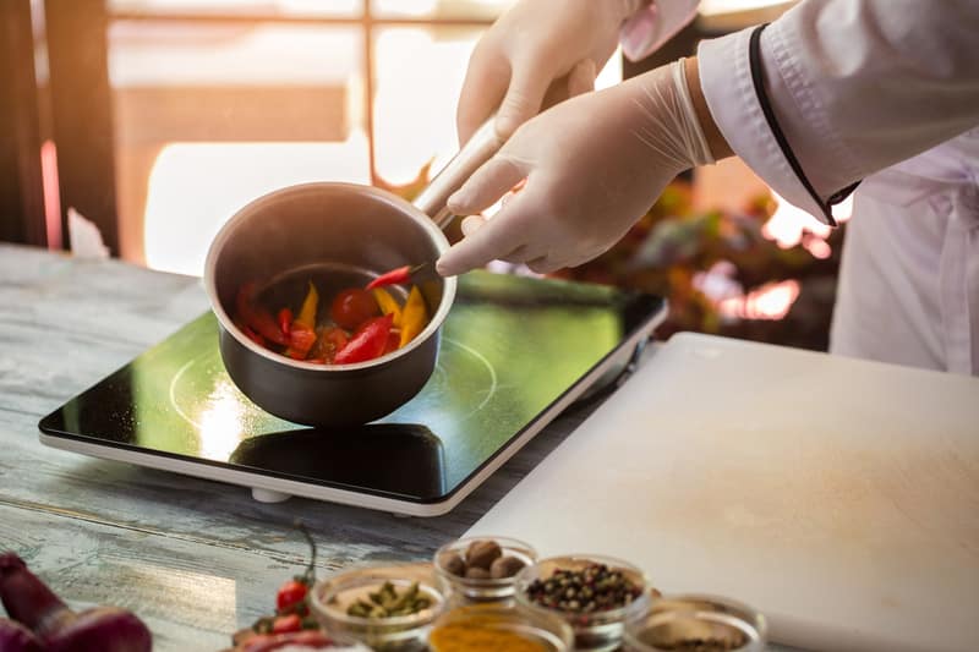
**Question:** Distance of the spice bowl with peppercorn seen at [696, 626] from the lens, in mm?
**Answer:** 946

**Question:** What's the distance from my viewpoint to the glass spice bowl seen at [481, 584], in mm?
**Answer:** 965

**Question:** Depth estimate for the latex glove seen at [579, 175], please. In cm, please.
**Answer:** 121

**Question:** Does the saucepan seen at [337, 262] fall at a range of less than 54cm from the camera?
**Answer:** no

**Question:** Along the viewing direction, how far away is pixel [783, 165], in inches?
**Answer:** 46

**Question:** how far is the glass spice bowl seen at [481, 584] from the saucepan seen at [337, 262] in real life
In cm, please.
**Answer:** 36

